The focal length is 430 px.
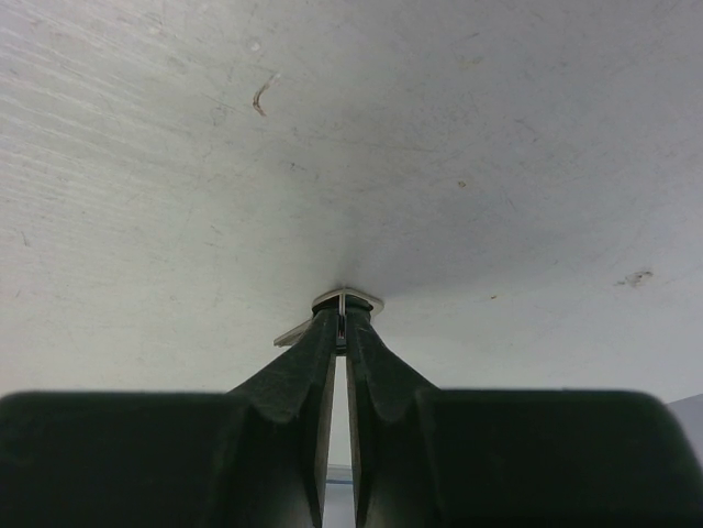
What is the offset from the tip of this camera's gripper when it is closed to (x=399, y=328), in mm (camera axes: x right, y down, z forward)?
(24, 9, 37)

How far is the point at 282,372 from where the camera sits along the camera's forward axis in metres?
0.087

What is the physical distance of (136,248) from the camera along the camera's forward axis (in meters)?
0.131

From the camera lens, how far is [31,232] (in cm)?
12.2

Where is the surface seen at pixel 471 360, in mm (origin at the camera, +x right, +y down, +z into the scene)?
(63, 50, 222)

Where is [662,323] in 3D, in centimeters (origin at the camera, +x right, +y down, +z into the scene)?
(14.6, 2.9, 19.9)

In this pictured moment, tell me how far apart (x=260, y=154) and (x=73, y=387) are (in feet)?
0.633

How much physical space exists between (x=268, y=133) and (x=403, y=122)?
31mm

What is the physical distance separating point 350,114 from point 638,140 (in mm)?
73

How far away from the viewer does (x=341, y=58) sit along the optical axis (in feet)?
0.280

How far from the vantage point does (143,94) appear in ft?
0.292

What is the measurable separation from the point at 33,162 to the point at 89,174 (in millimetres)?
12

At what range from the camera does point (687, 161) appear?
11.4 centimetres

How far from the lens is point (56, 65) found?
83 millimetres

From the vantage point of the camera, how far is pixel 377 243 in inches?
5.35

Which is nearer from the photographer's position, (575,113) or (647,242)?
(575,113)

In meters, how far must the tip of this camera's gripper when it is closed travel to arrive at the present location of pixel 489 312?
0.068

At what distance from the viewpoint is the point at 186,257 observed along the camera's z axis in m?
0.137

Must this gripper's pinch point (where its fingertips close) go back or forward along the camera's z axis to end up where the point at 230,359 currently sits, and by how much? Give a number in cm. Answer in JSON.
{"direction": "forward", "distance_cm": 5.4}

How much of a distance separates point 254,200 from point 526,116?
2.80 inches

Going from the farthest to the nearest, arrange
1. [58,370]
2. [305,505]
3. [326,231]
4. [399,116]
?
[58,370] > [326,231] > [399,116] > [305,505]

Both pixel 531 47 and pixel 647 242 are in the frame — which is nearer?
pixel 531 47

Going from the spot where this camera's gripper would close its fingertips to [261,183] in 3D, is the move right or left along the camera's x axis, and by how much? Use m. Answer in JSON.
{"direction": "left", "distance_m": 0.020}

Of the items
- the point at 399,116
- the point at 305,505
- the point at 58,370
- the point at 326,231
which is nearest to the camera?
the point at 305,505

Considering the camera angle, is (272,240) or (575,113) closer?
(575,113)

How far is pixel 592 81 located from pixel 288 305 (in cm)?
11.8

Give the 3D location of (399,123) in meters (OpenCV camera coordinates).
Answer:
(0.012, -0.032, 0.099)
